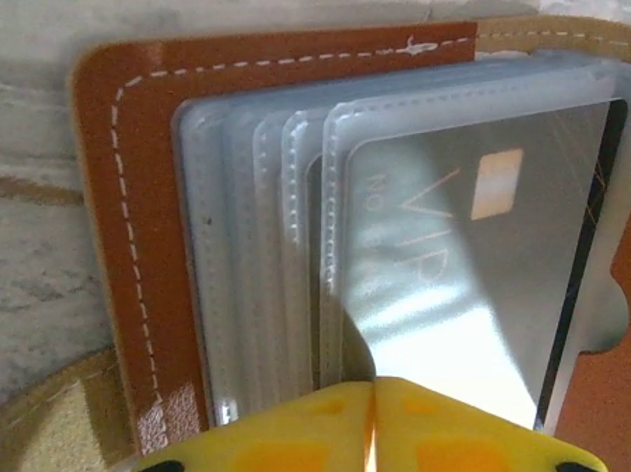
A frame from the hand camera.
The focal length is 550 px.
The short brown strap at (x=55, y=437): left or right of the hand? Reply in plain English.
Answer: Should be left.
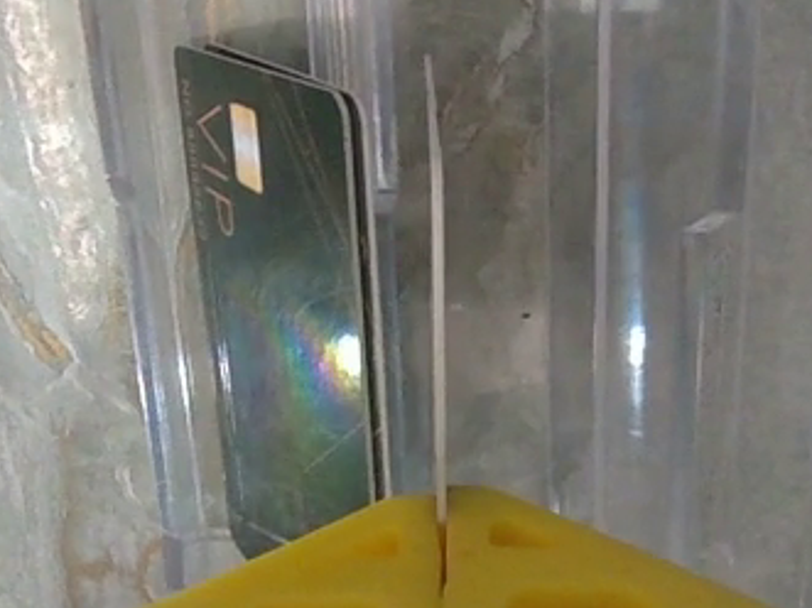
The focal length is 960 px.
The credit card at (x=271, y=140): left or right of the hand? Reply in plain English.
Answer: Should be left.
